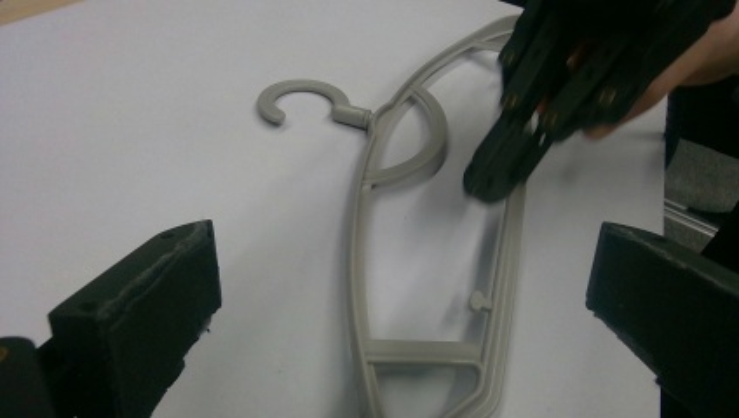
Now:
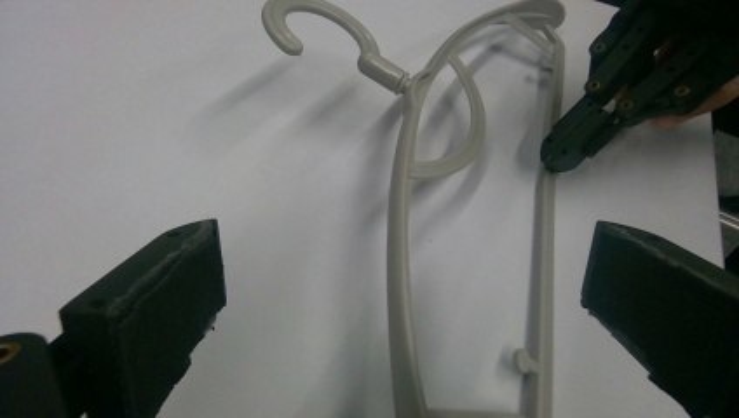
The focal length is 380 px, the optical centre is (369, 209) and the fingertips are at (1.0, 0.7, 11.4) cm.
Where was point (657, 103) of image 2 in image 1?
[583, 113]
